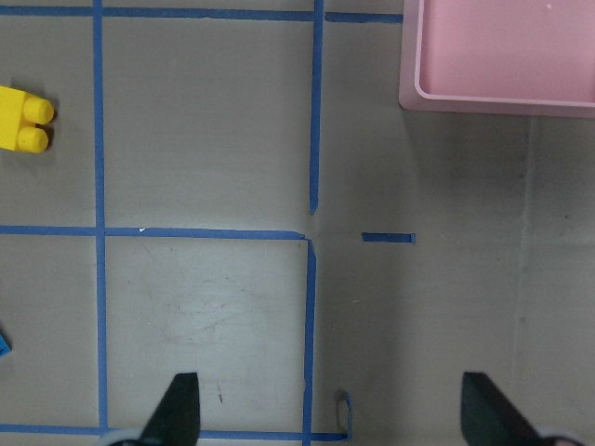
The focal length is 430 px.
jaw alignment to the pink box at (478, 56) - Right 17.8 centimetres, up 20.4 centimetres
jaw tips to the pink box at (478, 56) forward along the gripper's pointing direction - 33.3 centimetres
